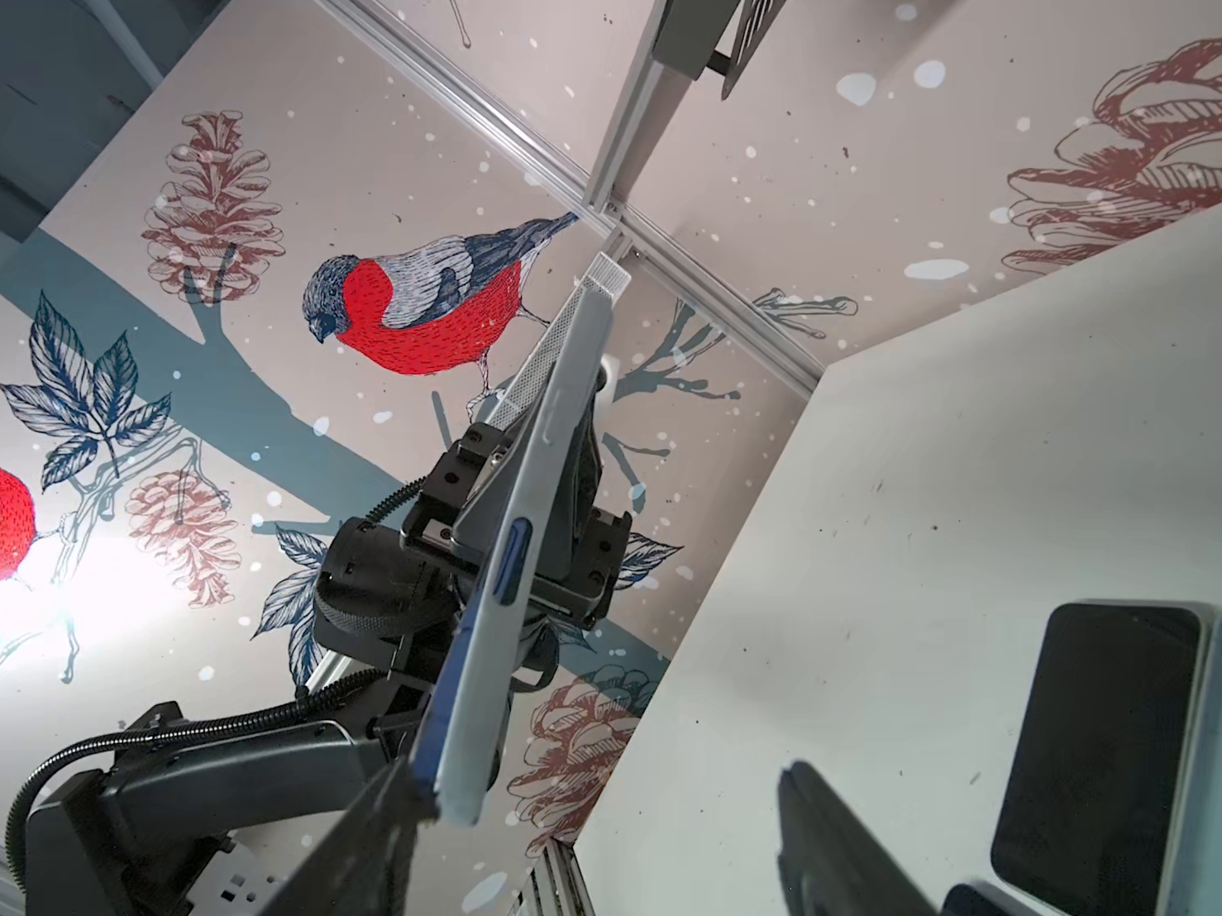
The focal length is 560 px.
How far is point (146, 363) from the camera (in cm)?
68.7
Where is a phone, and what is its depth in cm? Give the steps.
Pixel: (1092, 783)
Edges: (1068, 911), (1121, 605)
Span in pixels = sqrt((1121 - 1068)**2 + (911 - 605)**2) = 311 px
Real span ~ 14.5 cm
Depth = focal length * real span / span in pixels = 560 * 14.5 / 311 = 26.1 cm
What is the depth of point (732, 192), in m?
0.683
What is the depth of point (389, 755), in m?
0.315
